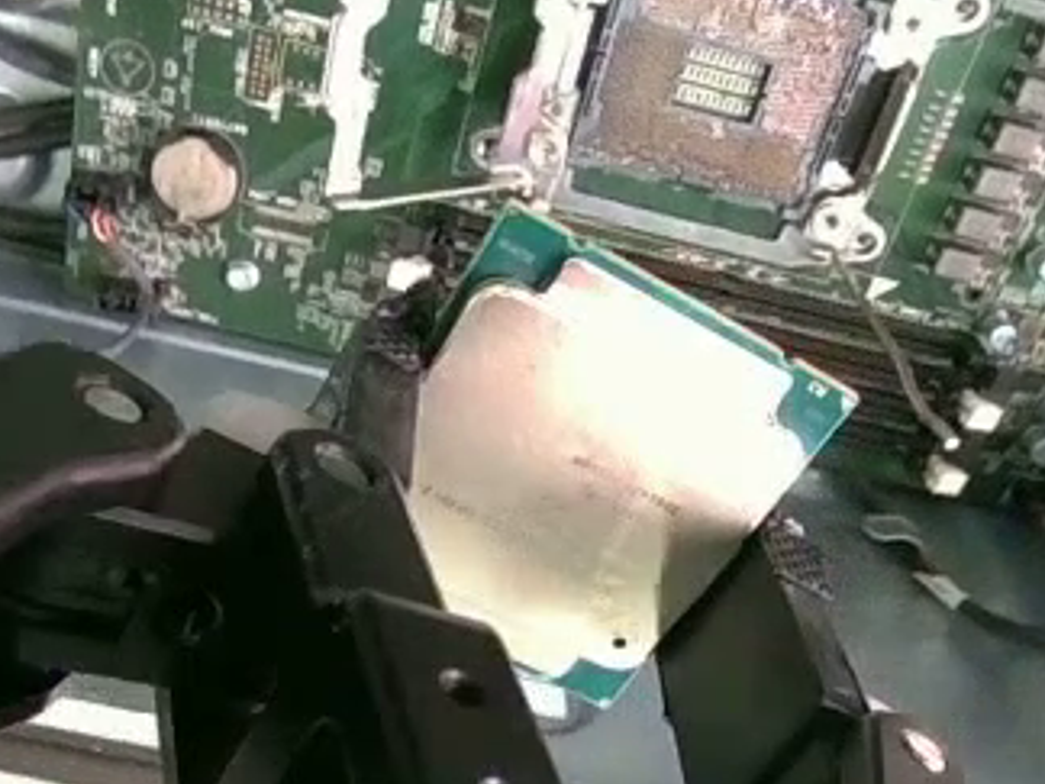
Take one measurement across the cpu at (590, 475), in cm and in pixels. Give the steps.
Real size ≈ 4.3 cm
Opposite edges: (420, 377), (733, 557)
Size in pixels = √((733 - 420)² + (557 - 377)²) = 361 px
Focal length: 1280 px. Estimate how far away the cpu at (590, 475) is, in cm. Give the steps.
Depth = focal length · real size / size in pixels = 1280 · 4.3 / 361 = 15.2 cm
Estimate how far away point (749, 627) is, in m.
0.147
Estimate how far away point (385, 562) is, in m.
0.105
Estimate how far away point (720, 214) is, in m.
0.306
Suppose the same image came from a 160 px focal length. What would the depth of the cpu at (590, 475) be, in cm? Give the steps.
Depth = focal length · real size / size in pixels = 160 · 4.3 / 361 = 1.9 cm
